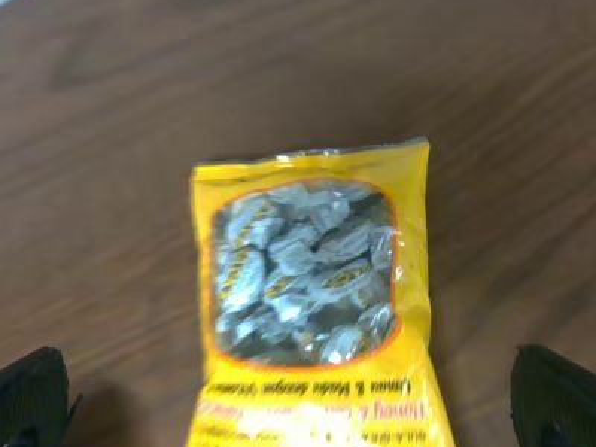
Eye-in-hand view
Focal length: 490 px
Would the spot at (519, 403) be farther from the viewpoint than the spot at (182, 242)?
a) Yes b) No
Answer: b
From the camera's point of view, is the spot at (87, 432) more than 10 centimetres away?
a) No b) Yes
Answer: b
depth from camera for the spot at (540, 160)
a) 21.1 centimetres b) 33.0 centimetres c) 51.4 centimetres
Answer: a
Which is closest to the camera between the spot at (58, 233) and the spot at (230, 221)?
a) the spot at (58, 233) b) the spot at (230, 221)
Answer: b
